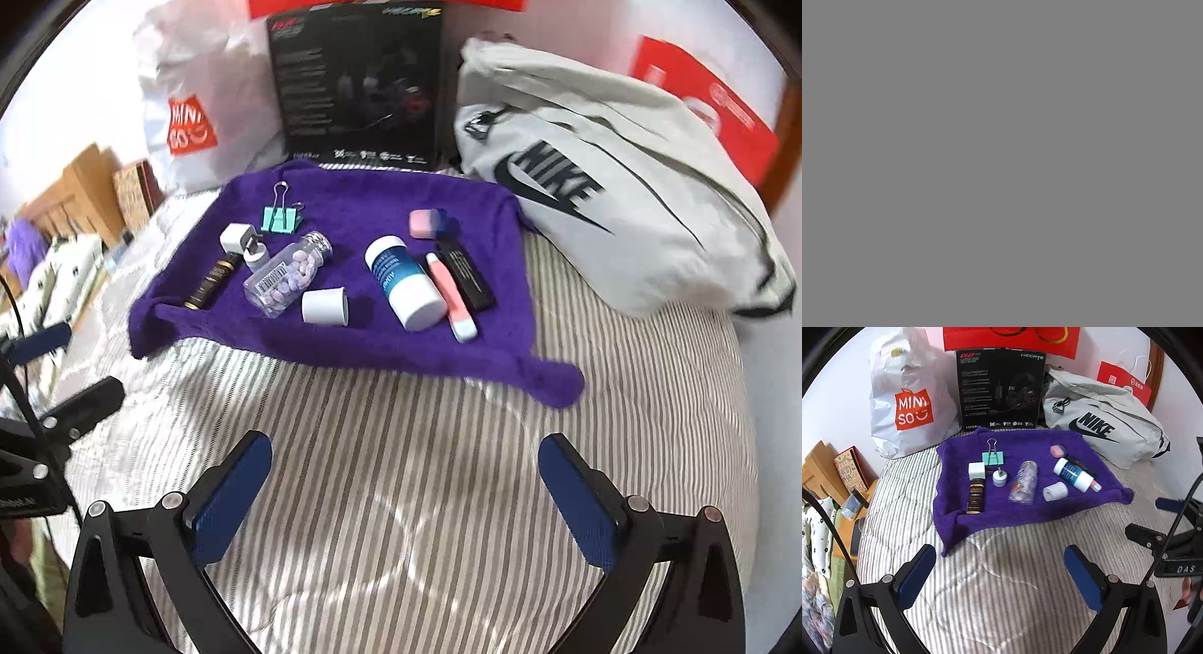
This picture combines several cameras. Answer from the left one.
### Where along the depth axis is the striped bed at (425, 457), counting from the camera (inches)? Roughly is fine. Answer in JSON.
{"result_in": 8}

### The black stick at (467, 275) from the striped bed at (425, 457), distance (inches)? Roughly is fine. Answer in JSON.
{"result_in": 6}

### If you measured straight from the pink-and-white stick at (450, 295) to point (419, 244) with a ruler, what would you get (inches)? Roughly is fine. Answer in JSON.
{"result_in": 3}

